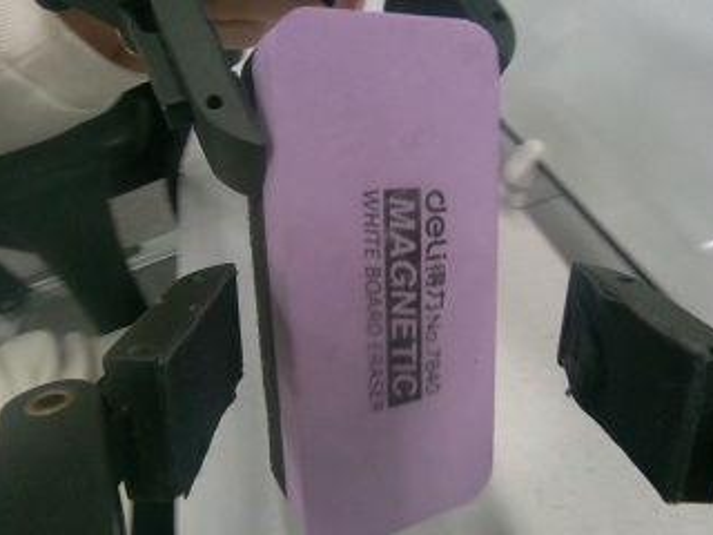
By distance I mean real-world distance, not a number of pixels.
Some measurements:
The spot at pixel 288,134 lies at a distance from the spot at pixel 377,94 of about 1.8cm.
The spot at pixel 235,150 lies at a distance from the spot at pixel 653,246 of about 15.2cm.
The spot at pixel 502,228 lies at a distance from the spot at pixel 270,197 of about 17.8cm.
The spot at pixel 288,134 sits 8.5cm from the camera.
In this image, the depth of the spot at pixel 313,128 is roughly 8.6cm.
